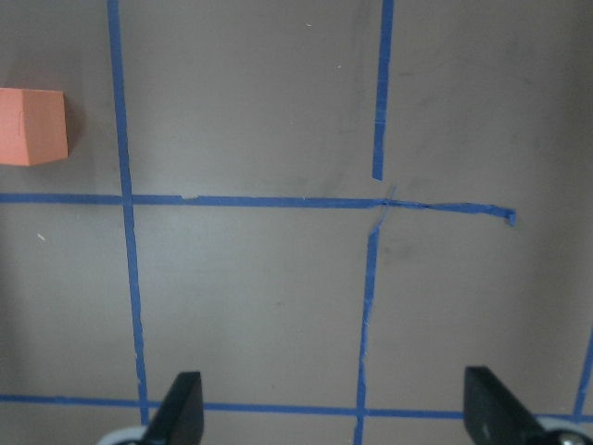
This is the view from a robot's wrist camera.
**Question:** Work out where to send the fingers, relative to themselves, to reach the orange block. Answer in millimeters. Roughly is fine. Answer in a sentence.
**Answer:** In the tool frame, the orange block is offset from the fingertips by 240 mm left, 130 mm up and 215 mm forward.

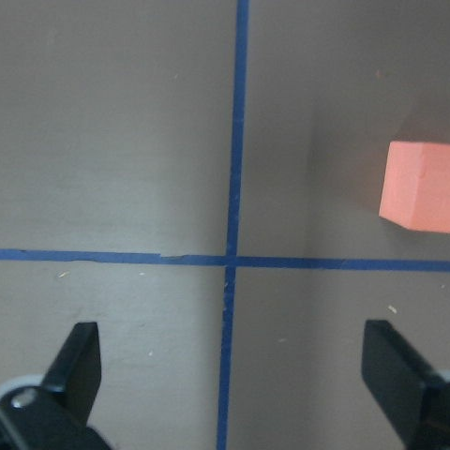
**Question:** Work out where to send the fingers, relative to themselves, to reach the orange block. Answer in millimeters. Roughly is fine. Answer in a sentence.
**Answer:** In the tool frame, the orange block is offset from the fingertips by 159 mm right, 34 mm up and 173 mm forward.

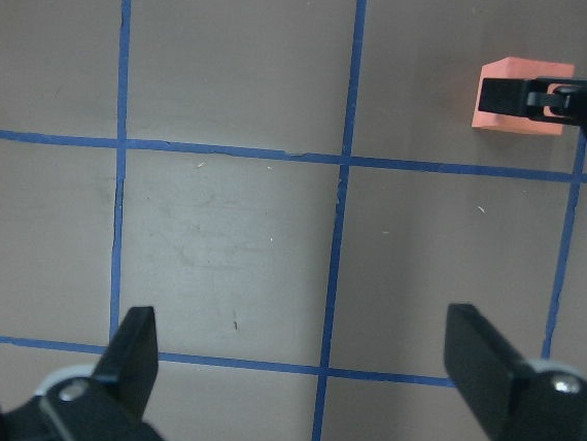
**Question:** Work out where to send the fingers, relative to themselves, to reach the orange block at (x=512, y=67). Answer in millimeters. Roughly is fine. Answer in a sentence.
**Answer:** In the tool frame, the orange block at (x=512, y=67) is offset from the fingertips by 203 mm right, 96 mm up and 303 mm forward.

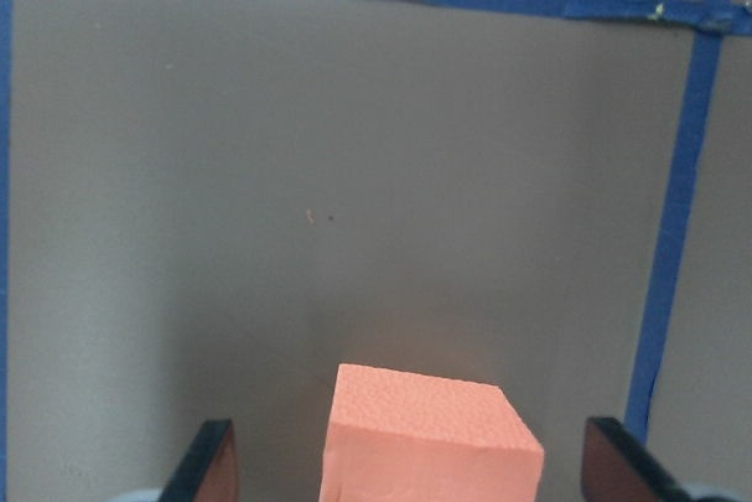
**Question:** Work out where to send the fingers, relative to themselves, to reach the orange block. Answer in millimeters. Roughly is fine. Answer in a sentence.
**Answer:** In the tool frame, the orange block is offset from the fingertips by 7 mm right, 5 mm down and 5 mm back.

